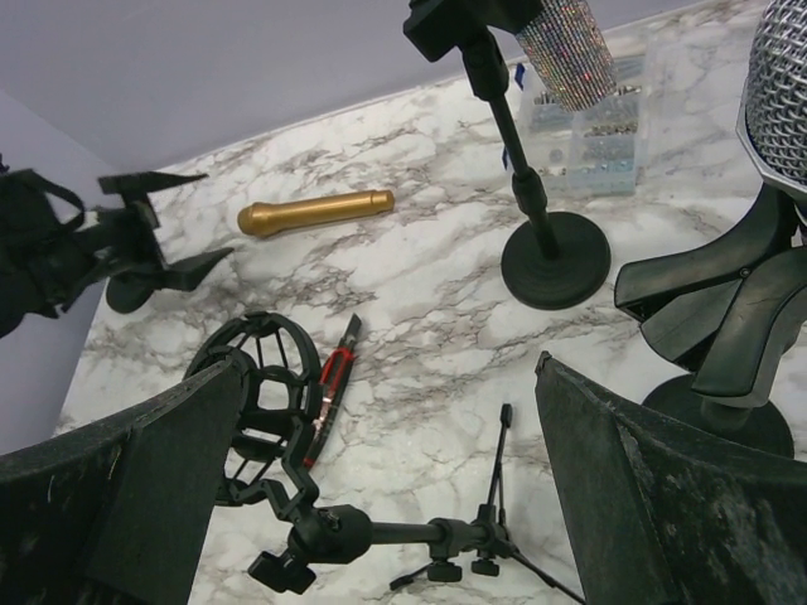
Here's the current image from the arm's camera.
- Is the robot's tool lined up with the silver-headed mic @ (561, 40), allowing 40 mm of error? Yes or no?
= no
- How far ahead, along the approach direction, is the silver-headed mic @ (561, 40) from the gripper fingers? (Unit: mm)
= 193
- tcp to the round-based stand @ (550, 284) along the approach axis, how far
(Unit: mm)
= 254
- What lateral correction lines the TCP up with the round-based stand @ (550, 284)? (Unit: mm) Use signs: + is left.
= -152
